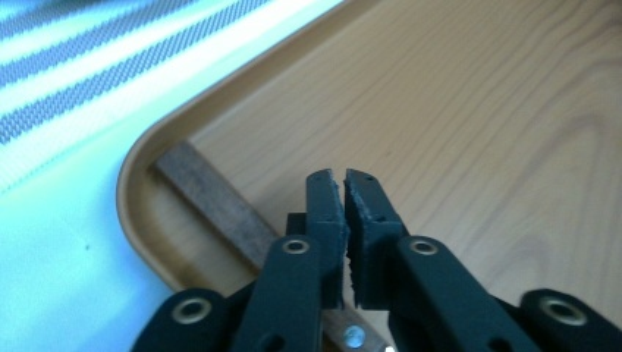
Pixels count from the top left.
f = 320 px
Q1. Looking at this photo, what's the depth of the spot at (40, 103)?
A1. 4.9 in from the camera.

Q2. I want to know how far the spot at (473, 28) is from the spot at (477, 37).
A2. Just about 0.3 in.

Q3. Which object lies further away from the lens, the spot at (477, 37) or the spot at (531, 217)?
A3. The spot at (477, 37) is further.

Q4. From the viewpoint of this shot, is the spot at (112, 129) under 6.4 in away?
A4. yes

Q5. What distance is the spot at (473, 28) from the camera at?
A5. That's 7.6 in.

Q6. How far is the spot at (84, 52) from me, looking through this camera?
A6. The camera is 5.4 in from the spot at (84, 52).

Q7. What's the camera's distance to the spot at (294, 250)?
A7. Roughly 2.8 in from the viewpoint.

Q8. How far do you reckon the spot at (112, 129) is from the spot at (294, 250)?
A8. 3.9 in

